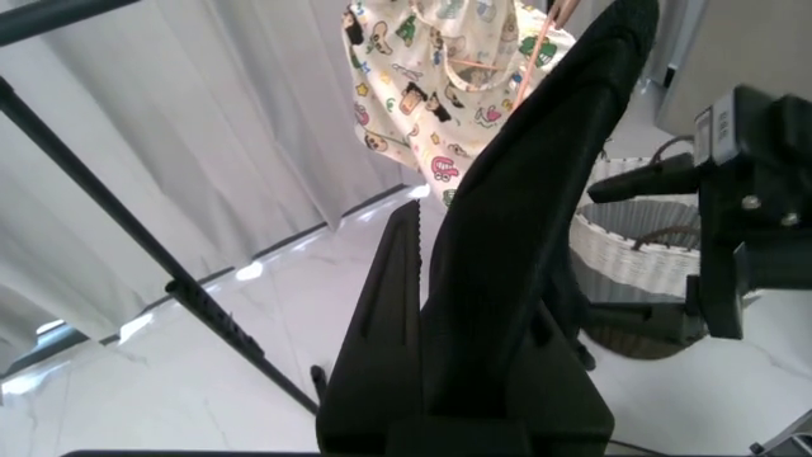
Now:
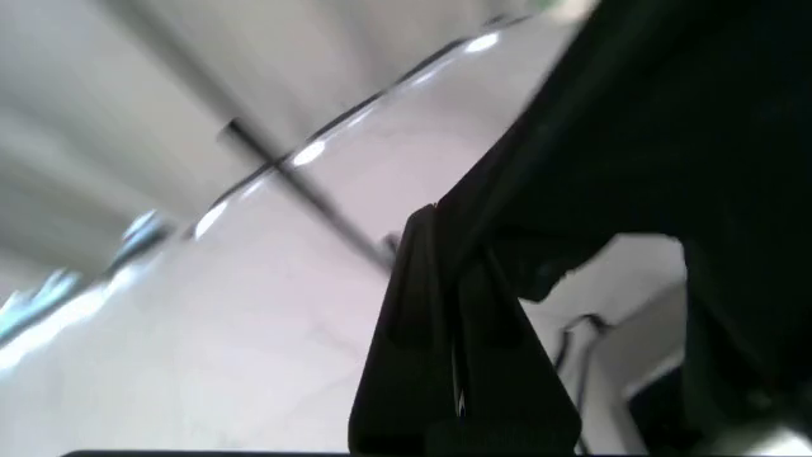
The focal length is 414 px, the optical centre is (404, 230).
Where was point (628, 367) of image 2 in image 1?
out of view
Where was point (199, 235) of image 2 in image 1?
[117, 344]
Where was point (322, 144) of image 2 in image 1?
[261, 265]
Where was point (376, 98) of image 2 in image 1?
[321, 227]
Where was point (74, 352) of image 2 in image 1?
out of view
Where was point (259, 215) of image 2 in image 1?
[187, 329]
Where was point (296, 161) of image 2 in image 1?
[238, 276]
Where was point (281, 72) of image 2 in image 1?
[234, 197]
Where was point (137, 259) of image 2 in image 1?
[38, 366]
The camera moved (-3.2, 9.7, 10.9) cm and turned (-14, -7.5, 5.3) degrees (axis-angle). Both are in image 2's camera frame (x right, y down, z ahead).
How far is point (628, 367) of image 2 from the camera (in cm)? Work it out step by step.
Same point in image 1: out of view, so can't triangulate
Depth ≈ 71.2 cm
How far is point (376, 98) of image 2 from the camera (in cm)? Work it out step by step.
Same point in image 1: (321, 227)
Lens distortion: small
With the camera's turn undone = (321, 227) rotated by (14, 7.5, -5.3) degrees = (370, 130)
Shift in y = 130 - 98 = 32 px
Pixels from centre = 130 - 230 = -100 px
Depth = (focal length · move down - pixels from centre · move ahead) / shift = (414 · 9.7 - (-100) · 10.9) / 32 = (4015.8 - (-1090)) / 32 = 5105.8 / 32 = 159.6 cm
